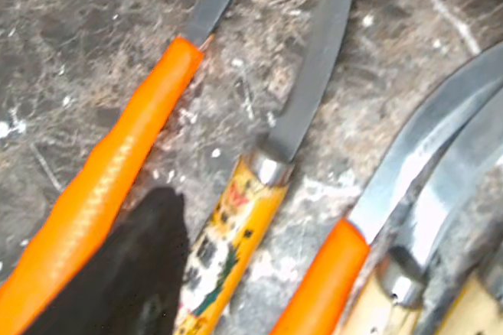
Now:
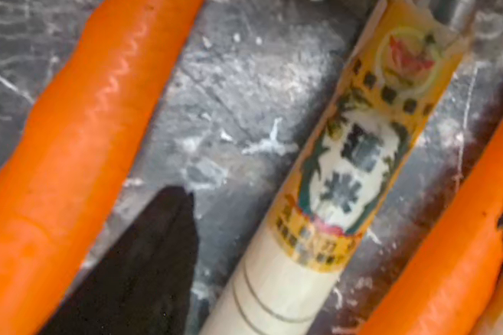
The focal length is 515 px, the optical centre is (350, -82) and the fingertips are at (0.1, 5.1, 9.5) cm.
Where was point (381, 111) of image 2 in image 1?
[219, 229]
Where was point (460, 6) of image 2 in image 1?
[272, 168]
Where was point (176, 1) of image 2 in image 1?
[133, 143]
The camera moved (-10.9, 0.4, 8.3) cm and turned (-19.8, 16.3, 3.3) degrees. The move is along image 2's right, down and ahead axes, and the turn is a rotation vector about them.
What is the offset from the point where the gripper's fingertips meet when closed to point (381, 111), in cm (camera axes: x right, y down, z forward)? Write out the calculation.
Same point in image 1: (219, 229)
Lens distortion: small
Without the rotation = (219, 229) rotated by (19.8, -16.3, -3.3) degrees = (91, 51)
Parallax in x = 91 - 381 = -290 px
Pixels from centre = 91 - 350 = -259 px
Depth = (focal length * move right - pixels from centre * move ahead) / parallax = (515 * (-10.9) - (-259) * 8.3) / (-290) = (-5613.5 - (-2149.7)) / (-290) = -3463.8 / (-290) = 11.9 cm
Right of the camera ~ 0.7 cm
Down from the camera ~ 4.2 cm
From the fingertips = (right, down, depth) - fingertips = (0.7, 4.2, 11.9) - (0.1, 5.1, 9.5) = (0.6, -0.9, 2.4) cm
Between the fingers? no
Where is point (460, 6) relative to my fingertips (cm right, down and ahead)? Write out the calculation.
Same point in image 1: (272, 168)
Lens distortion: small
Without the rotation = (272, 168) rotated by (19.8, -16.3, -3.3) degrees = (136, -9)
Parallax in x = 136 - 460 = -324 px
Pixels from centre = 136 - 350 = -214 px
Depth = (focal length * move right - pixels from centre * move ahead) / parallax = (515 * (-10.9) - (-214) * 8.3) / (-324) = (-5613.5 - (-1776.2)) / (-324) = -3837.3 / (-324) = 11.8 cm
Right of the camera = (x - centre x) * depth / focal length = (460 - 350) * 11.8 / 515 = 2.5 cm
Down from the camera = (y - centre y) * depth / focal length = (6 - (-82)) * 11.8 / 515 = 2.0 cm
From the fingertips = (right, down, depth) - fingertips = (2.5, 2.0, 11.8) - (0.1, 5.1, 9.5) = (2.4, -3.1, 2.3) cm
Between the fingers? no
